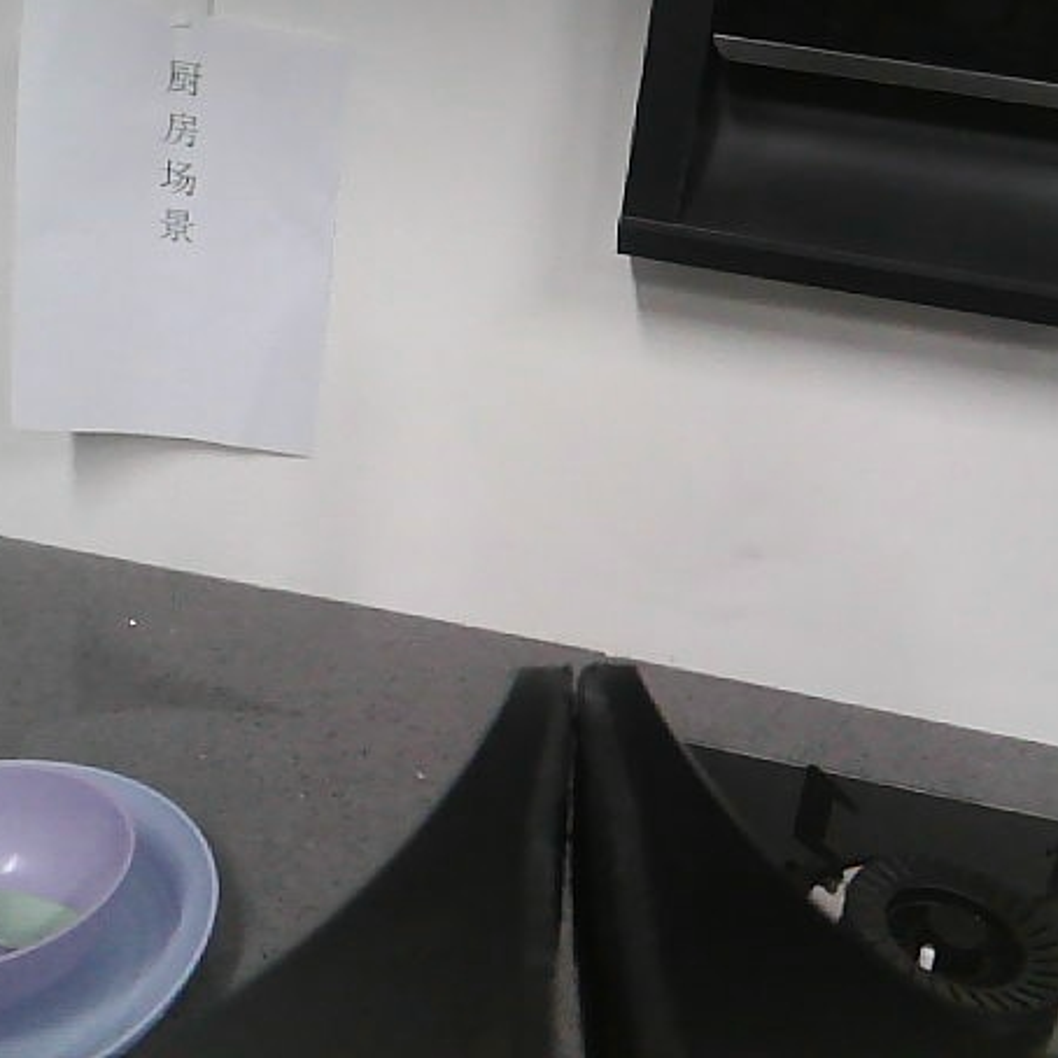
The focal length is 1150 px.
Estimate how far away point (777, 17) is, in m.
0.660
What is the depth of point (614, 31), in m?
0.729
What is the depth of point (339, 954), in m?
0.067
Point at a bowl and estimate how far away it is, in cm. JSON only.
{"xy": [24, 826], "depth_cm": 57.6}
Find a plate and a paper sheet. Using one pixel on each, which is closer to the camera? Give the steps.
Plate: at (131, 975), depth: about 49.0 cm
Paper sheet: at (173, 147), depth: about 76.2 cm
Compare the depths: 49.0 < 76.2
Closer: plate
